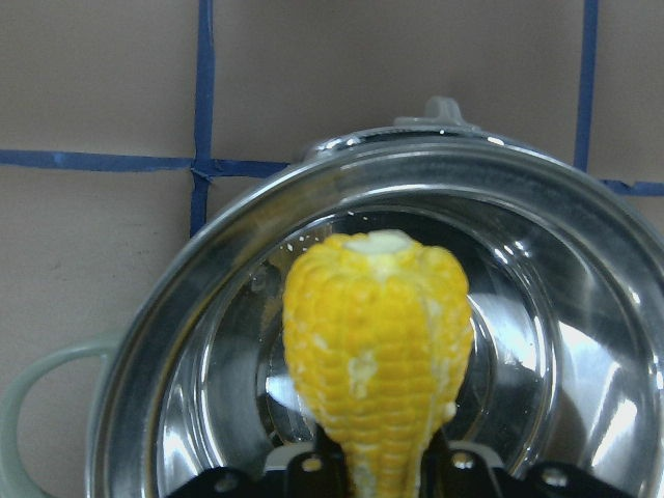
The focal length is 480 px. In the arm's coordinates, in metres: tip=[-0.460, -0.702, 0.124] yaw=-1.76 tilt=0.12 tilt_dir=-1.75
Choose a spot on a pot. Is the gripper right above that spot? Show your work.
Pot: pixel (537, 386)
Where the gripper would land: (371, 422)
Gap right in the picture ≈ 0.104 m
Gap up in the picture ≈ -0.024 m (measured in the arm's xy plane; from this camera angle, the point appears above the landing spot)
Picture right, in the arm's axes = (cos(yaw), sin(yaw)) = (cos(-1.76), sin(-1.76)) = (-0.188, -0.982)
Picture up, in the arm's axes = (-sin(yaw), cos(yaw)) = (0.982, -0.188)
Move = gap right * picture right + gap up * picture up = 0.104 * (-0.188, -0.982) + (-0.024) * (0.982, -0.188) = (-0.043, -0.098) m
Target = tip + move = (-0.460, -0.702) + (-0.043, -0.098) = (-0.503, -0.800) m
Distance to move = sqrt((-0.043)^2 + (-0.098)^2) = 0.107 m
Lined up (within 0.02 m)? 0.107 >= 0.02, so no
